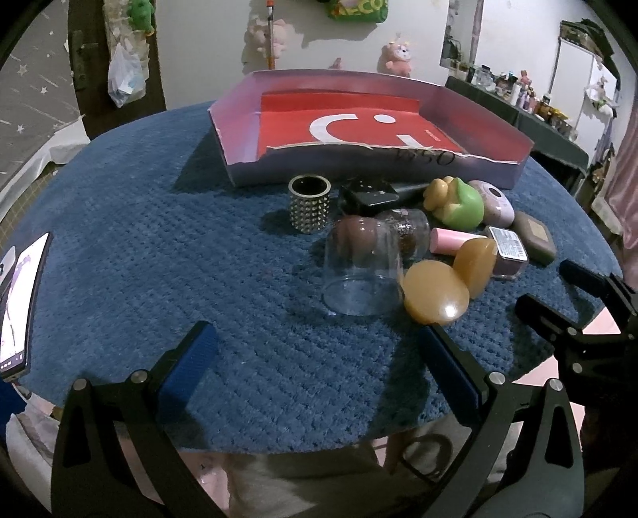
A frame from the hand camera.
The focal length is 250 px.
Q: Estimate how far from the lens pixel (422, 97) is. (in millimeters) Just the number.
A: 325
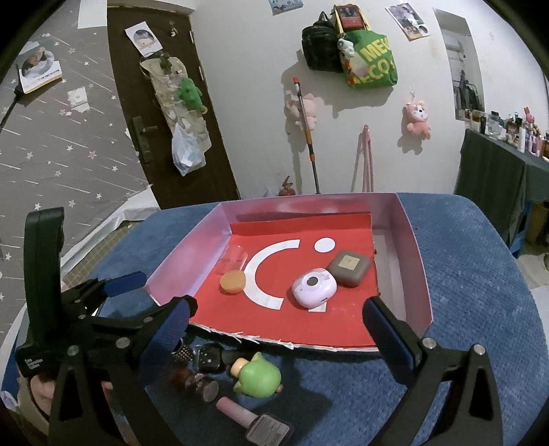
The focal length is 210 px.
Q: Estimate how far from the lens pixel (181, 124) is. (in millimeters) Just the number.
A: 1022
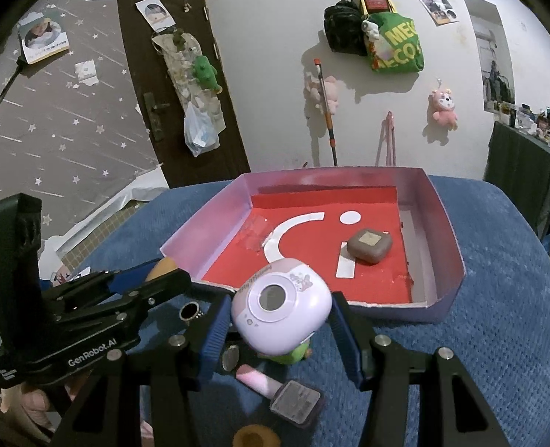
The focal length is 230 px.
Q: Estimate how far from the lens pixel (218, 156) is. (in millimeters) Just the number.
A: 1379
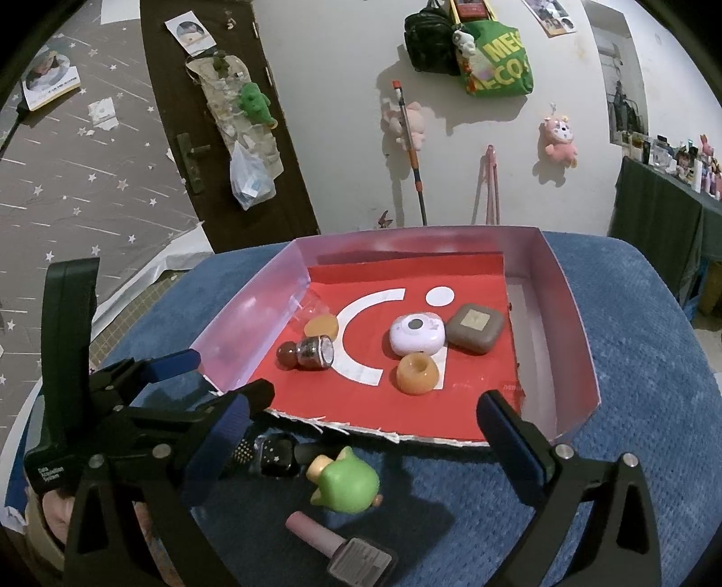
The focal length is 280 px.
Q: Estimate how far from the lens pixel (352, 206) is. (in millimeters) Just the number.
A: 1539
